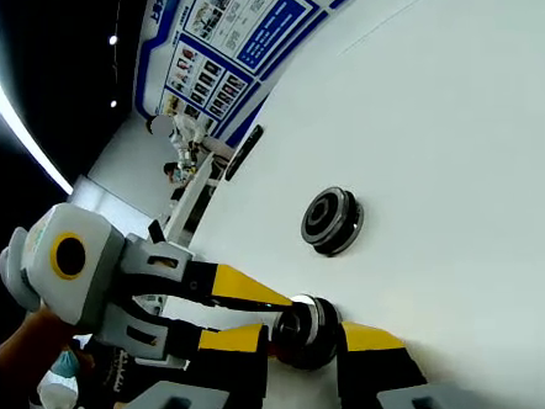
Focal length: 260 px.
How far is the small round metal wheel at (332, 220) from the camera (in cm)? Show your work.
Actual size ≈ 3.9 cm
Edge pixels: (312, 244), (354, 197)
Size in pixels = √((354 − 312)² + (244 − 197)²) = 63 px
Depth = focal length × actual size ÷ size in pixels = 260 × 3.9 ÷ 63 = 16.1 cm
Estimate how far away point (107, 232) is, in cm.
12.9
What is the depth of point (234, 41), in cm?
213.6
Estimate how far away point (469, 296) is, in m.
0.083
